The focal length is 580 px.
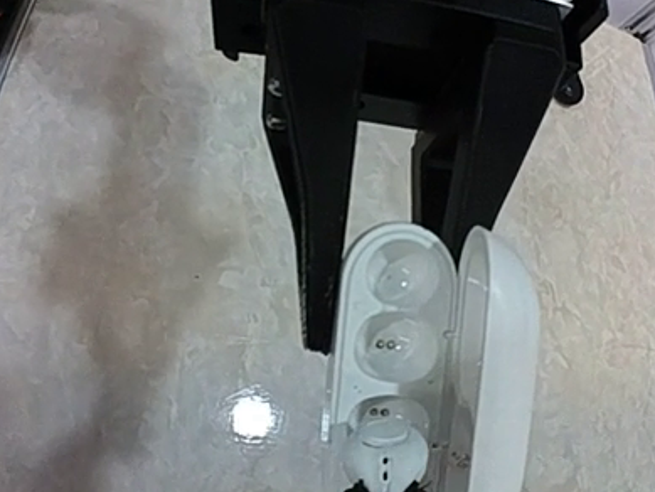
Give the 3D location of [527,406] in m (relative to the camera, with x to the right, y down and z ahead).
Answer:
(0.035, 0.029, 0.096)

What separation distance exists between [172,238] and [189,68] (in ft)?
0.471

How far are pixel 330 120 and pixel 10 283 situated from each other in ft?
1.051

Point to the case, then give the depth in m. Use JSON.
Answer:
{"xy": [399, 304], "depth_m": 0.114}

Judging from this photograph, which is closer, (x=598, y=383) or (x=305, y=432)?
(x=305, y=432)

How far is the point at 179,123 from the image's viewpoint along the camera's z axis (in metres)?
0.424

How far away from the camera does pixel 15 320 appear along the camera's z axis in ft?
1.132

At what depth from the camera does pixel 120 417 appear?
1.152 feet

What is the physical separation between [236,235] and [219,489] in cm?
17.9

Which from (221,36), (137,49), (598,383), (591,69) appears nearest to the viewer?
(221,36)

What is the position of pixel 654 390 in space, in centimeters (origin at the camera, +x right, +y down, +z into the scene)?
(32.4, 14.9, 50.0)

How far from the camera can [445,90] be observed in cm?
15.2

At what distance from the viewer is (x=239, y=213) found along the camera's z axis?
42.0 centimetres

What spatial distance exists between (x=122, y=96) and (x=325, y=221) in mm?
350

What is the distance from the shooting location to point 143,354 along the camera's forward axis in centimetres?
36.8

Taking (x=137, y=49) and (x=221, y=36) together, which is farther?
(x=137, y=49)

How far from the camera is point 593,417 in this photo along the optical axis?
18.41 inches

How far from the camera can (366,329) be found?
0.113m
